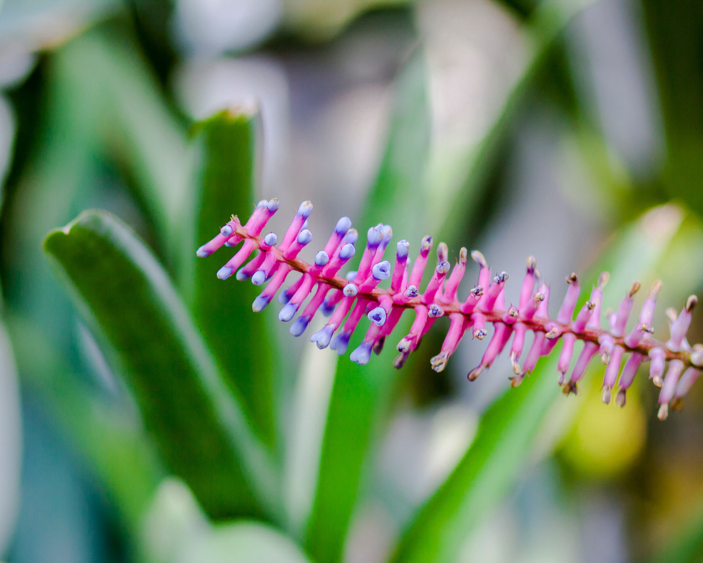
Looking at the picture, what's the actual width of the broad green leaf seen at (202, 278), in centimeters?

4 cm

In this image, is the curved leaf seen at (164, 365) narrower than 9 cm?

yep

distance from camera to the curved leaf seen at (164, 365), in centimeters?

35 cm

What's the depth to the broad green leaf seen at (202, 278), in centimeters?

40 cm

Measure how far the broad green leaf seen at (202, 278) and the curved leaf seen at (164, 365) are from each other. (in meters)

0.07 m

